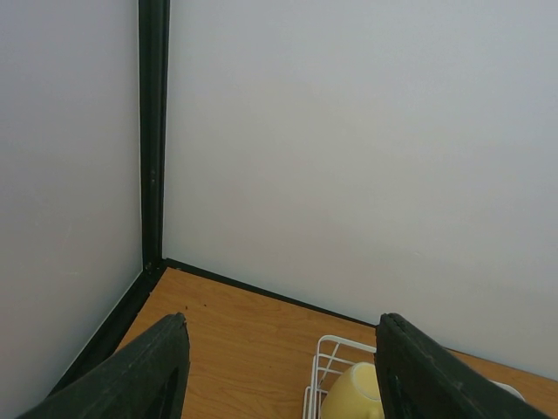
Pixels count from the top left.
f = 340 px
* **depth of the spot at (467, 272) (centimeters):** 57.6
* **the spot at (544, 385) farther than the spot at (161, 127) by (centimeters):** 11.4
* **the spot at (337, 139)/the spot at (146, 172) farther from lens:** spot at (146, 172)
